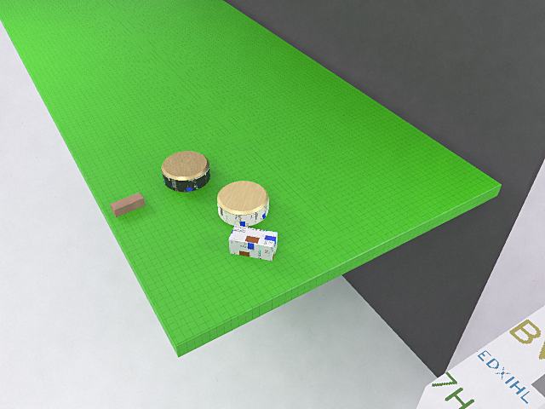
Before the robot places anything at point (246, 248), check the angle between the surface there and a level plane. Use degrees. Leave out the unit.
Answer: 90
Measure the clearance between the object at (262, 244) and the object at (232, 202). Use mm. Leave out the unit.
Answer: 25
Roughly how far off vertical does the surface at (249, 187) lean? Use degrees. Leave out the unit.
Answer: 90
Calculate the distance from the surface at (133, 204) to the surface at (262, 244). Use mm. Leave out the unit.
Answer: 245
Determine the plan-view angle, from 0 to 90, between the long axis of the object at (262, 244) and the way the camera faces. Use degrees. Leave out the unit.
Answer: 77
